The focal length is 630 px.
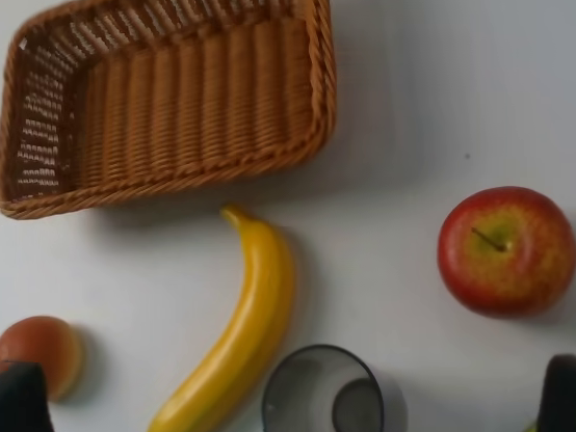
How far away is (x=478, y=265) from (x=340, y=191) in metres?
0.151

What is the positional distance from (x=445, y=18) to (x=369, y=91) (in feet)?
0.273

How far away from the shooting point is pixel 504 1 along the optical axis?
49.9 cm

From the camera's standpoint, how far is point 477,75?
1.601 feet

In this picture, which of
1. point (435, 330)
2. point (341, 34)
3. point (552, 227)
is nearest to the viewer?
point (552, 227)

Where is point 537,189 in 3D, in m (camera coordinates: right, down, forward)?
(0.172, -0.018, 0.445)

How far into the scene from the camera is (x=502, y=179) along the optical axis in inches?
17.92

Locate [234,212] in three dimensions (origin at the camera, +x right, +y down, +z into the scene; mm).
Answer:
(-43, -3, 507)

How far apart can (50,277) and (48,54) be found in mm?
211

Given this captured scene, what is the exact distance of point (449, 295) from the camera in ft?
1.452

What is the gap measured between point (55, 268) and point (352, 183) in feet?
0.933

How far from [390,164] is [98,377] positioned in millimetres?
295

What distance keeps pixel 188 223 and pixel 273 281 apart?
0.121m

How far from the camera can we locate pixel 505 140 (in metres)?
0.464

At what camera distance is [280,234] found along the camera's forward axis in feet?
1.597

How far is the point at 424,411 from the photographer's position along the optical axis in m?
0.424

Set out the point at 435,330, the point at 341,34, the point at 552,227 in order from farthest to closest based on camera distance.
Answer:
the point at 341,34 > the point at 435,330 > the point at 552,227

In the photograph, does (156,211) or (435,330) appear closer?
(435,330)

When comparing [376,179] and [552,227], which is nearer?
[552,227]

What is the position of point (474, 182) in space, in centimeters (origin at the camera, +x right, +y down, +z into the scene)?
(13.5, -2.4, 46.2)

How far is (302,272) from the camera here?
1.599 feet

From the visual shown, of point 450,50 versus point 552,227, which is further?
point 450,50

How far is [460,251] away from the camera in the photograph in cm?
38.0
